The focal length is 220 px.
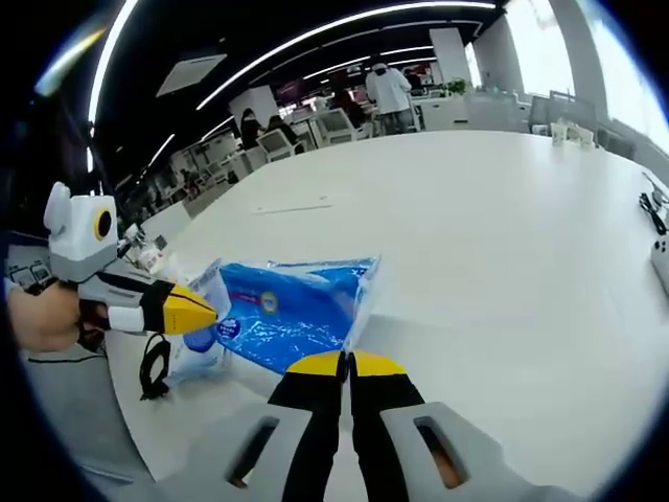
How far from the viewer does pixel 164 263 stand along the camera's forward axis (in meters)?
0.31

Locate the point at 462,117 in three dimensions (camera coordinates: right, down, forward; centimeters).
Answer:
(150.3, -173.9, 210.0)

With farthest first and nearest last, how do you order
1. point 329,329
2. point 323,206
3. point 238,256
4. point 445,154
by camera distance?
point 445,154 > point 323,206 > point 238,256 > point 329,329

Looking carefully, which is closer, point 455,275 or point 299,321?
point 299,321

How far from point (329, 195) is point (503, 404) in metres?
0.47

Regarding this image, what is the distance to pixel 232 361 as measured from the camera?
212 mm

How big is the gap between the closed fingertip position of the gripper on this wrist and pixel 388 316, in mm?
87

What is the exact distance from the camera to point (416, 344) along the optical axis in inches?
6.94

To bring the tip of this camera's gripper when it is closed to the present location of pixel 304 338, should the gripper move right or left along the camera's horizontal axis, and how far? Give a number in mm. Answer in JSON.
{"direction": "left", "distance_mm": 38}

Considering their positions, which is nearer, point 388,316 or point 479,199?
point 388,316

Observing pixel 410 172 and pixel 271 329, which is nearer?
pixel 271 329

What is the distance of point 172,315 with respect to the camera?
12.6 centimetres

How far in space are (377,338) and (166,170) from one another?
21.131 ft

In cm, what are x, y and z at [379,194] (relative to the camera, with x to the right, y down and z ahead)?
(7.0, -11.8, 41.4)

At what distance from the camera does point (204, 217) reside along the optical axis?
0.75 meters

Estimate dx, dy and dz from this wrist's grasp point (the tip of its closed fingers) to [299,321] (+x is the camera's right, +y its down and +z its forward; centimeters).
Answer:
(-4.3, -0.7, 2.4)

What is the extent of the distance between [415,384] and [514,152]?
0.63 m

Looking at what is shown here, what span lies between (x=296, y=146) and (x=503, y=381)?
3.11 meters

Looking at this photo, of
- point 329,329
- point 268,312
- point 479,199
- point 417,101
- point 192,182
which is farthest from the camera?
point 192,182

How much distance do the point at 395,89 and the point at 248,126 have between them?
232.4 centimetres

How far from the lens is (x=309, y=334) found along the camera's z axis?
0.471 ft

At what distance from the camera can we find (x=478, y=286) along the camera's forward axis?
19.8 centimetres

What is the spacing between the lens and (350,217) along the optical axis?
14.78 inches

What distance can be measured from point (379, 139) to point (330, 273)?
813 millimetres

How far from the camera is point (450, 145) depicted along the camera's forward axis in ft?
1.78

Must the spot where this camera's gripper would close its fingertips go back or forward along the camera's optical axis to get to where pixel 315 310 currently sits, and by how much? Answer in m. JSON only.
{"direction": "forward", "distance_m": 0.021}

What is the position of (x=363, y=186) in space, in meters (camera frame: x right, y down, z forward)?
(0.042, -0.148, 0.462)
